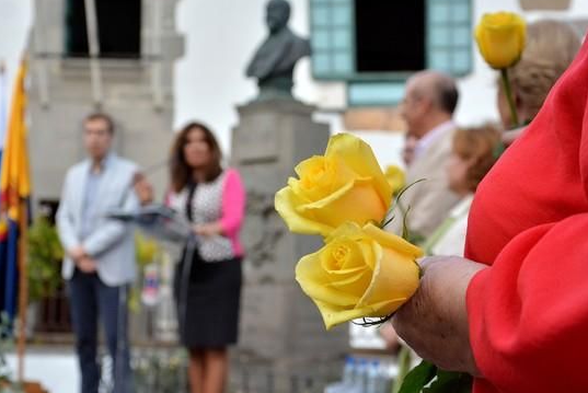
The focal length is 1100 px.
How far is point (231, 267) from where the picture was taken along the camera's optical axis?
190 inches

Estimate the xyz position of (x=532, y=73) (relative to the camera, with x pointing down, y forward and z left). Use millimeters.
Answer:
(-234, 2118, -456)

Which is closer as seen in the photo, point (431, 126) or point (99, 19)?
point (431, 126)

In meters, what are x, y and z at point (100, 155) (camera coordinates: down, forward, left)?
(-0.21, 5.60, 0.98)

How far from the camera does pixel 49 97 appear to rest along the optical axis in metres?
9.98

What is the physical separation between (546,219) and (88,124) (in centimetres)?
482

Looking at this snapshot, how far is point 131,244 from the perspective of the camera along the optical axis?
220 inches

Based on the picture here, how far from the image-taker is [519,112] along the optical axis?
2178 mm

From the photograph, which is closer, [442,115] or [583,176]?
[583,176]

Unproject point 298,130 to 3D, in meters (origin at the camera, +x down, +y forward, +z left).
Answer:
(-0.42, 7.00, -0.03)

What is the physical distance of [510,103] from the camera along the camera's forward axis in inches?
73.6

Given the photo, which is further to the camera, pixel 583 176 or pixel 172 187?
pixel 172 187

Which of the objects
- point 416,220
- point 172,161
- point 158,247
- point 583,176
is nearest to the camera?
point 583,176

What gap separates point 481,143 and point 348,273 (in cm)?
191

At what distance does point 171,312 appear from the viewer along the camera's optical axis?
33.4 ft

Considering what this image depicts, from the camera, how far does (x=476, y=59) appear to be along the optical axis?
9.18m

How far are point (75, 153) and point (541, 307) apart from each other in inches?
368

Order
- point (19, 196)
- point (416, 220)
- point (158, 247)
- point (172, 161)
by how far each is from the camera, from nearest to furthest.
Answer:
point (416, 220), point (172, 161), point (19, 196), point (158, 247)

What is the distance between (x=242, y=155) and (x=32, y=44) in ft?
11.9

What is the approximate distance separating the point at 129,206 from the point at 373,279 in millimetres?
4765

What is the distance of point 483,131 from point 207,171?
89.5 inches

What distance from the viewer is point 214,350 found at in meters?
4.78

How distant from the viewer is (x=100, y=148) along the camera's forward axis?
18.2ft
